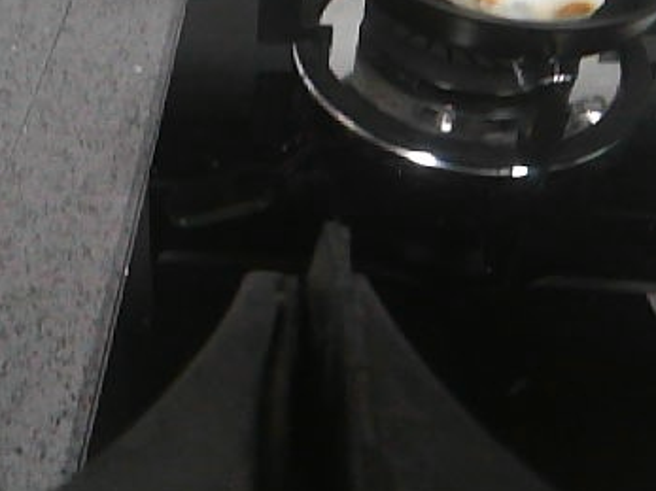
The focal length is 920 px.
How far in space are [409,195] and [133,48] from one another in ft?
0.538

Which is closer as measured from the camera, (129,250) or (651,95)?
(129,250)

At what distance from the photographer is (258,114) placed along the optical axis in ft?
1.403

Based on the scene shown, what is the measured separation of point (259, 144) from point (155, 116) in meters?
0.052

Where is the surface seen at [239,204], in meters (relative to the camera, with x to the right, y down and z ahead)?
(-0.037, -0.017, 0.390)

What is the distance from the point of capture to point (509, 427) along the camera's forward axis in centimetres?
33.1

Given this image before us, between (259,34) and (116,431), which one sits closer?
(116,431)

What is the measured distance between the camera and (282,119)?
16.77 inches

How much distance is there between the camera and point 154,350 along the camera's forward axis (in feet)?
1.116

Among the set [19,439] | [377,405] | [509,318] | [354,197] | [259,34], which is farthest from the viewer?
[259,34]

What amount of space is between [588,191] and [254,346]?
33.4 centimetres

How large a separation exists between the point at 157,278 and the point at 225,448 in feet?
0.946

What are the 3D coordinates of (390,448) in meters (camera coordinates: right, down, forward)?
(0.005, 0.017, 0.080)

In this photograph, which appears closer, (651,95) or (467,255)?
(467,255)

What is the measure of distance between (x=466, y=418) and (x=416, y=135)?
32.9 cm

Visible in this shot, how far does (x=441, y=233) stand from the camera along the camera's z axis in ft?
1.269

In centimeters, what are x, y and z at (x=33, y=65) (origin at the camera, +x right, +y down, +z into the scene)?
(-14.3, -8.7, 44.1)

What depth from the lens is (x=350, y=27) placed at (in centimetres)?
45.8

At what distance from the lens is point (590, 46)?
14.27 inches

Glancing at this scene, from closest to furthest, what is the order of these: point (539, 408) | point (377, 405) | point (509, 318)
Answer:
point (377, 405) < point (539, 408) < point (509, 318)

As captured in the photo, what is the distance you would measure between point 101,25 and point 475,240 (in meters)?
0.224

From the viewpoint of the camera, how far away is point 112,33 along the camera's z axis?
1.519 ft

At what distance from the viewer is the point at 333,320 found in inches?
4.29
